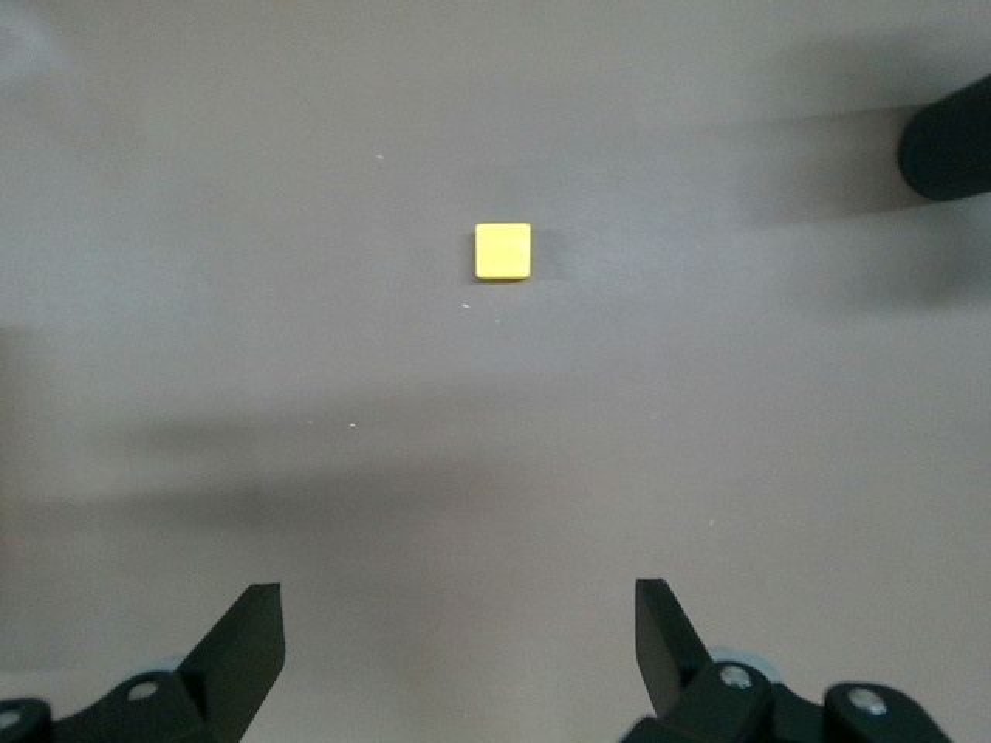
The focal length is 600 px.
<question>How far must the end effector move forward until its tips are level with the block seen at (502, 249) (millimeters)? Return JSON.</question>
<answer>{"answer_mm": 414}</answer>
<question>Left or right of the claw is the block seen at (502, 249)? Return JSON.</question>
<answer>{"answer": "right"}</answer>
